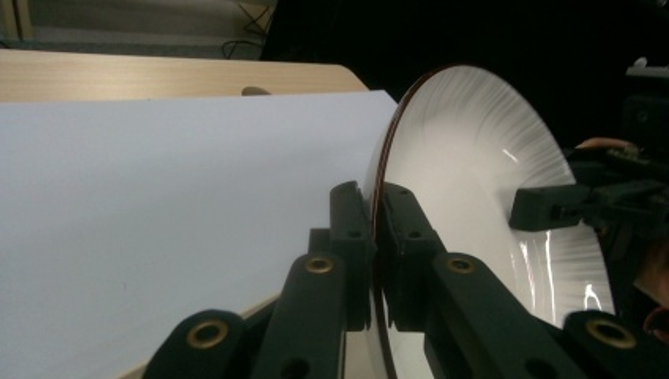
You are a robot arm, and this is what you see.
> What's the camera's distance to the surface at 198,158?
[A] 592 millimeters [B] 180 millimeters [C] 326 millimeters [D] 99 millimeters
[C]
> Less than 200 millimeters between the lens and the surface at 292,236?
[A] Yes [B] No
[B]
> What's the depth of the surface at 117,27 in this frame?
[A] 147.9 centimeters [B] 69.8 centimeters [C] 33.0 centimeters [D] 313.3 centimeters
[A]
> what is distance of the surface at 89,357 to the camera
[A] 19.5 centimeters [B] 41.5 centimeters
[A]
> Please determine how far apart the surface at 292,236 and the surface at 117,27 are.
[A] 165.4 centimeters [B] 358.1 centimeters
[A]
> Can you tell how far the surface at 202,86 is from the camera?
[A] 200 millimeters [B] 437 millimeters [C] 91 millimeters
[B]
